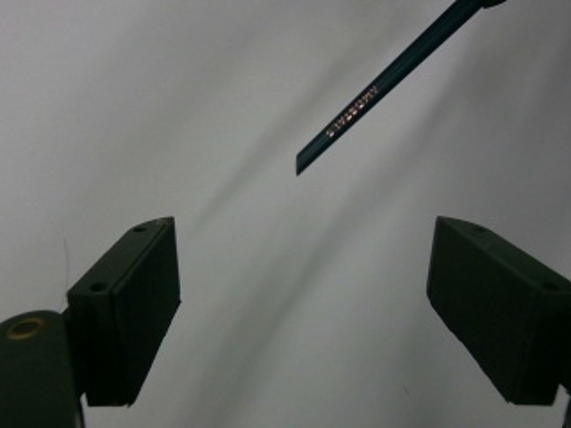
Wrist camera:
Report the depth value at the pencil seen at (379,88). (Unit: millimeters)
148 millimeters.
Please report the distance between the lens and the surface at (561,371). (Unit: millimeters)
72 millimeters.
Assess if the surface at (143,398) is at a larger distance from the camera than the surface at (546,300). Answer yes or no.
Yes.
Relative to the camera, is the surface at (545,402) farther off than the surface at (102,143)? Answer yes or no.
No.
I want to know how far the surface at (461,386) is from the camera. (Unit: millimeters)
159 millimeters.
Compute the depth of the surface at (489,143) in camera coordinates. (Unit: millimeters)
200 millimeters.
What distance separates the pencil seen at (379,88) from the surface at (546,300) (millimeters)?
102 millimeters.
